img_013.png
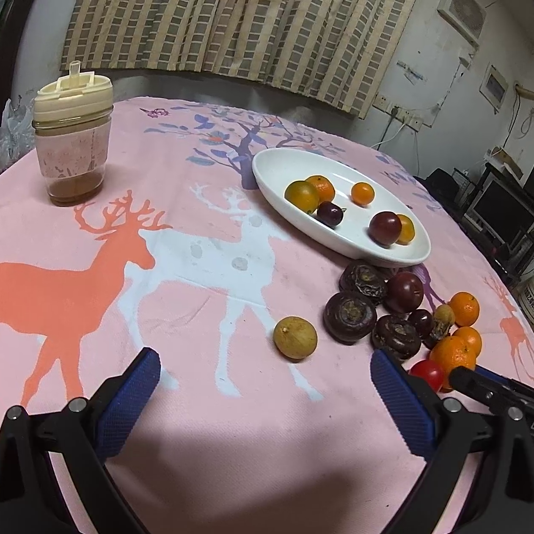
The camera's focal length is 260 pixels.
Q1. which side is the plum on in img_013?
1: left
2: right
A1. 2: right

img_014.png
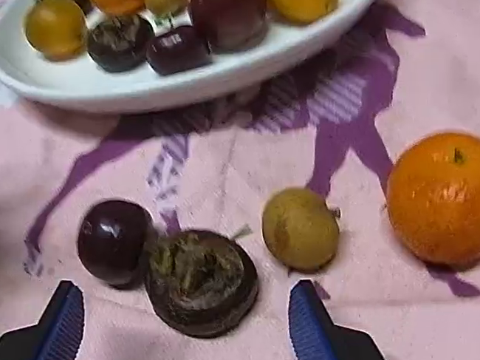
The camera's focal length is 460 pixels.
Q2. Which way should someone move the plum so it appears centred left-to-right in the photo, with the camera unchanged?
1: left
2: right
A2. 2: right

